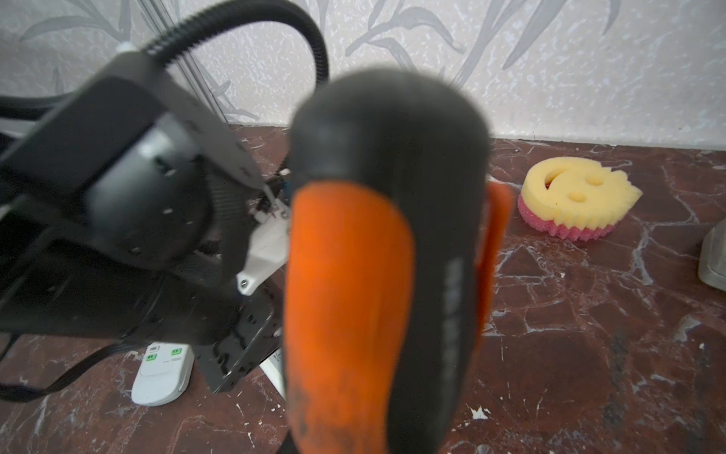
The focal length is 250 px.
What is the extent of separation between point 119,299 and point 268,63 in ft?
1.973

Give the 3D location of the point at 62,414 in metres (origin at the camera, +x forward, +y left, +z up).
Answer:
(0.290, 0.332, -0.198)

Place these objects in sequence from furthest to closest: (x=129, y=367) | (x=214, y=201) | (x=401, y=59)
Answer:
1. (x=401, y=59)
2. (x=129, y=367)
3. (x=214, y=201)

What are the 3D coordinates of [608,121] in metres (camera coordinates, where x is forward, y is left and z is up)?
(0.397, -0.397, 0.156)

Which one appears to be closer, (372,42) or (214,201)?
(214,201)

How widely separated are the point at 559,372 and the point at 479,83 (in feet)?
1.344

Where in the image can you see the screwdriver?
(353, 314)

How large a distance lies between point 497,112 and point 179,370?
58.2 centimetres

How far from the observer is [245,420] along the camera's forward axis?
0.071m

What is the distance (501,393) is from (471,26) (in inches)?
18.04

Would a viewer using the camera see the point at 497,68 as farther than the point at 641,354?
Yes

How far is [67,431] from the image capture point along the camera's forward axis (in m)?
0.277

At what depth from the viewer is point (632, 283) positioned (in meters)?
0.257

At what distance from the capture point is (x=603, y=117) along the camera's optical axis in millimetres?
397

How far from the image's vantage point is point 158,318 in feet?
0.453

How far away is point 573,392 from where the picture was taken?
21.4cm

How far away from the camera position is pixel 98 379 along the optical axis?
1.015 feet

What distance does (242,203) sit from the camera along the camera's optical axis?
104mm
